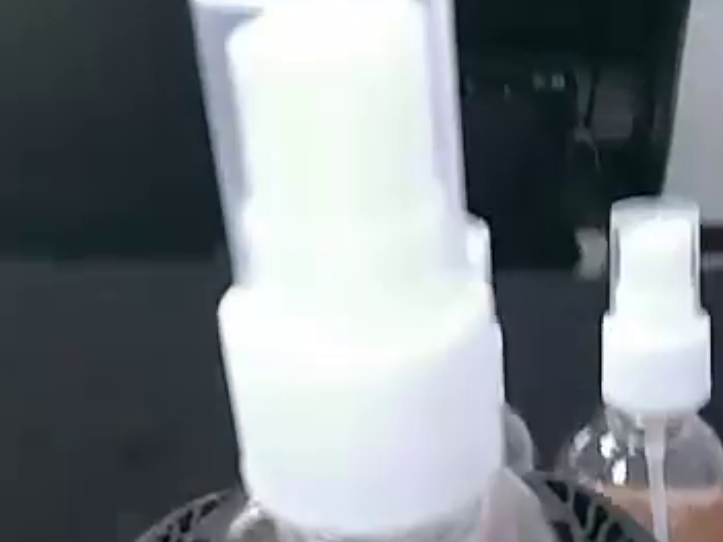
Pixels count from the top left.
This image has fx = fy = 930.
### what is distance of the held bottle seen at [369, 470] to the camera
Approx. 86mm.

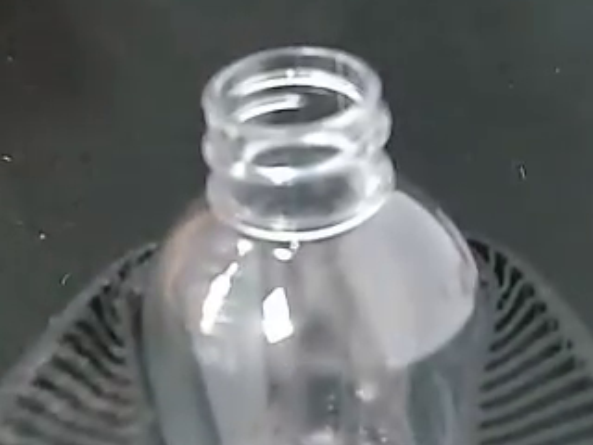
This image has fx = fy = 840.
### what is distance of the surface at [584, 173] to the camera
Approx. 253mm.

